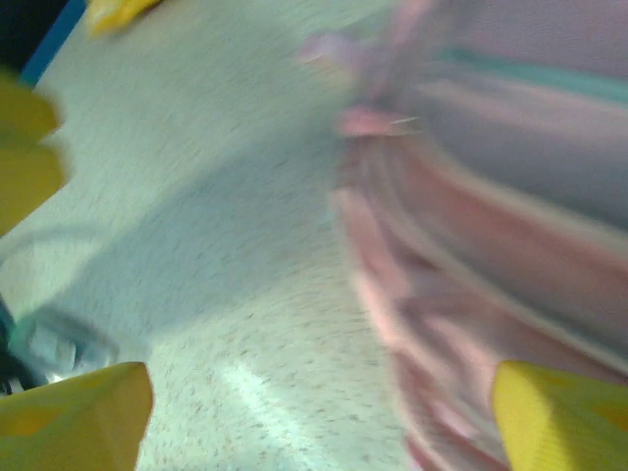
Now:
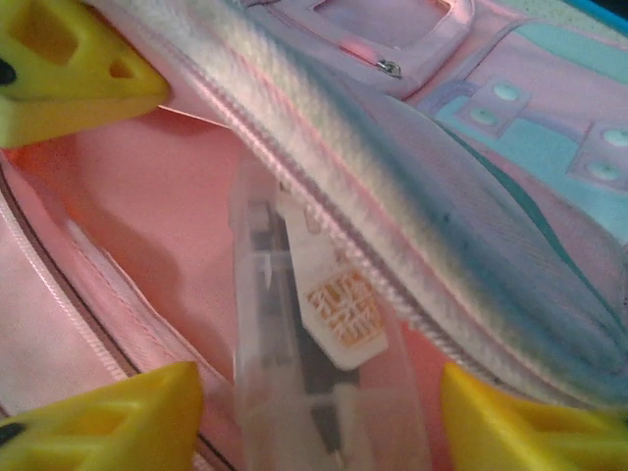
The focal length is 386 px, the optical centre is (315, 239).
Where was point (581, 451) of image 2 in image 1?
on the gripper
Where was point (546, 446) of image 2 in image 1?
on the gripper
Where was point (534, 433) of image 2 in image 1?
on the gripper
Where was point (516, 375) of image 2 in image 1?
moved
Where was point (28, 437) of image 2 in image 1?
on the gripper
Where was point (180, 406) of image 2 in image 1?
on the gripper
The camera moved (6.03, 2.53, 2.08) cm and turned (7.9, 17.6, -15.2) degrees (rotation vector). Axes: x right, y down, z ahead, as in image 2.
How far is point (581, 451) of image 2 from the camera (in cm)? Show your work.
In image 1: it moves with the camera, so can't triangulate
Estimated depth: about 5.8 cm
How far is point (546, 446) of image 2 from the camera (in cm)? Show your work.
In image 1: it moves with the camera, so can't triangulate
Estimated depth: about 5.6 cm
